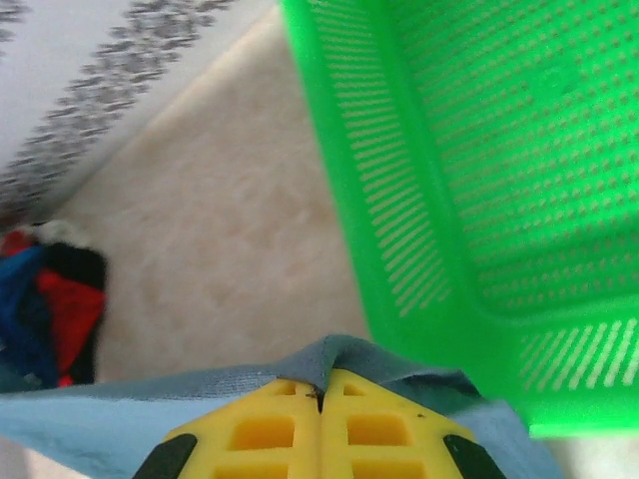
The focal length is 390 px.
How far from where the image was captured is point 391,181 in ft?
0.880

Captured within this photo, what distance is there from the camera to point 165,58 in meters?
0.417

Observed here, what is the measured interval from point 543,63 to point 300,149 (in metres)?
0.207

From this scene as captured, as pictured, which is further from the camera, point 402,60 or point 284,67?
point 284,67

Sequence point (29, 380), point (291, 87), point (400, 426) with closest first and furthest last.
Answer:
point (400, 426)
point (291, 87)
point (29, 380)

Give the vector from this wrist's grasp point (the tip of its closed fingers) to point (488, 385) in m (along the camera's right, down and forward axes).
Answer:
(0.093, 0.043, 0.123)

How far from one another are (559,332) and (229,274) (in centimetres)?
31.2

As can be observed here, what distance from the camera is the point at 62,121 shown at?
0.460 meters

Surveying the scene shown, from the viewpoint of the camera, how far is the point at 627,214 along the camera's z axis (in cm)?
23.7

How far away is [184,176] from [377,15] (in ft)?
0.922

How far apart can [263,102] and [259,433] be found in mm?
379

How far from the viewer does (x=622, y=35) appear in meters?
0.238

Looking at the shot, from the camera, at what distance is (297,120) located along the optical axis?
378 mm

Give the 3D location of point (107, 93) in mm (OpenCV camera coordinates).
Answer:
(-241, -171, 441)

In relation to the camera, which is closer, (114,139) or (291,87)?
(291,87)

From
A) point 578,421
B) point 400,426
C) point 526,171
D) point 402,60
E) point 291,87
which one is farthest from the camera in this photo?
point 291,87

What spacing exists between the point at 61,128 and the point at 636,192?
568 mm

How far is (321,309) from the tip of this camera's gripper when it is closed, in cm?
27.3

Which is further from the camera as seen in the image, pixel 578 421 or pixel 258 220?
pixel 258 220

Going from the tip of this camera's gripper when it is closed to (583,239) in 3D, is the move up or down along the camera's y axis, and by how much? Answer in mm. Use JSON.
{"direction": "up", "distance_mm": 38}

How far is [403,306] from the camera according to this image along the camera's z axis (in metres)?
0.236

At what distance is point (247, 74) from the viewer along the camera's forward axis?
16.30 inches

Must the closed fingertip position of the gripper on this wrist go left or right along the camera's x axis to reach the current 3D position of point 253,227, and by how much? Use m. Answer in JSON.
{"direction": "left", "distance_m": 0.070}

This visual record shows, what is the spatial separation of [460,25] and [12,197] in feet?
2.089

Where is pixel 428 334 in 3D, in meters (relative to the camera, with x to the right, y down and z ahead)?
(0.067, 0.056, 0.240)

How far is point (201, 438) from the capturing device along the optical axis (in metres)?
0.063

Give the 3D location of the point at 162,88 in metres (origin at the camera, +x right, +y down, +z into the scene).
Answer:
(-0.185, -0.183, 0.459)
